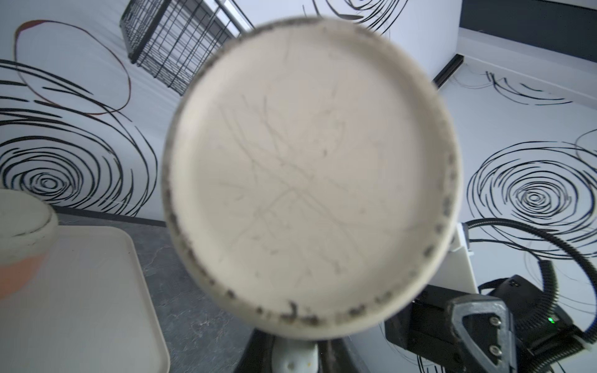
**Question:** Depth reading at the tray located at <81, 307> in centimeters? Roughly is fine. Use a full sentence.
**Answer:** Relative to the camera, the tray located at <81, 307> sits at a depth of 28 cm.

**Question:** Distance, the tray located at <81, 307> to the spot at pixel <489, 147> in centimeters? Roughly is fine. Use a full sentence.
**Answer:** In the real scene, the tray located at <81, 307> and the spot at pixel <489, 147> are separated by 103 cm, point to point.

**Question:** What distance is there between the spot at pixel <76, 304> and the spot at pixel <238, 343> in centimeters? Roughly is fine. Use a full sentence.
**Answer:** Going straight from the spot at pixel <76, 304> to the spot at pixel <238, 343> covers 26 cm.

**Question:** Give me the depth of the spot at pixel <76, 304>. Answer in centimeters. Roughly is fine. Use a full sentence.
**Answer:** From where the picture was taken, the spot at pixel <76, 304> is about 28 cm away.

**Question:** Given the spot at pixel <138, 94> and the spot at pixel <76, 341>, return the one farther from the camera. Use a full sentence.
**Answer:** Of the spot at pixel <138, 94> and the spot at pixel <76, 341>, the camera is farther from the spot at pixel <138, 94>.

